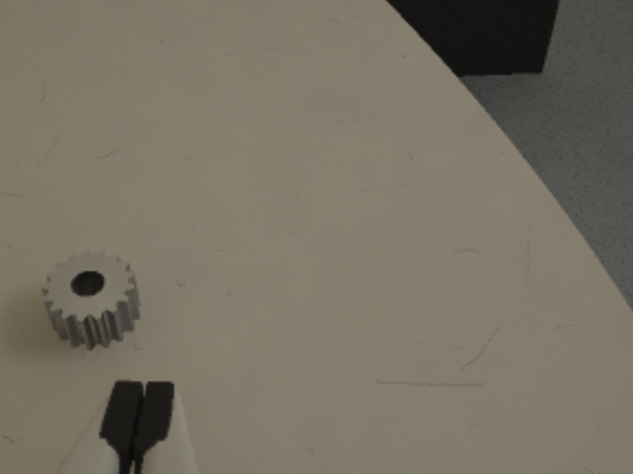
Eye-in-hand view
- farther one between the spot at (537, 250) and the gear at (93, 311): The spot at (537, 250).
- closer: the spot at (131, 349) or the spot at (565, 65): The spot at (131, 349).
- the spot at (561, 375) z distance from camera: 200 millimeters.
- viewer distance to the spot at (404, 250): 238 millimeters.
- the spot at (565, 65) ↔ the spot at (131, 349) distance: 2501 millimeters.
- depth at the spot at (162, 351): 194 millimeters.
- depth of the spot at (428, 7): 1918 millimeters.
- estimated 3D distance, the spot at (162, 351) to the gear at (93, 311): 27 millimeters.
